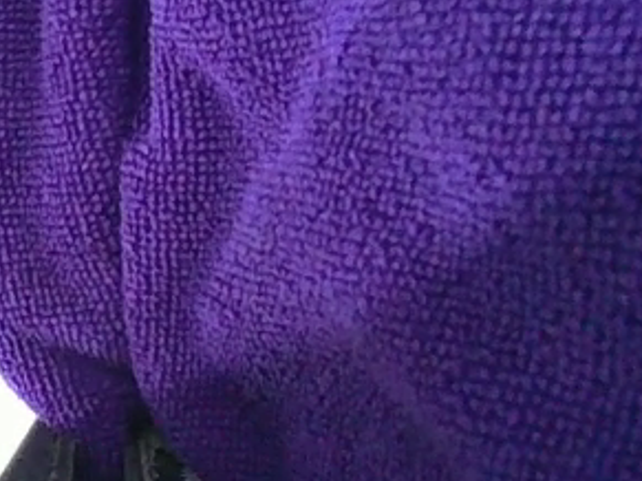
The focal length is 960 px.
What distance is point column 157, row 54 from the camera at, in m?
0.112 meters

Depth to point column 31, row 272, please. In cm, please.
12.6 centimeters

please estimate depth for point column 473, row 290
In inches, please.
3.3 inches

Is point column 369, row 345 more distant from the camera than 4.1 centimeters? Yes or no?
yes

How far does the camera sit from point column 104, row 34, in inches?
4.5 inches

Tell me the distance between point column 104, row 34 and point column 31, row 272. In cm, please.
3.4 centimeters

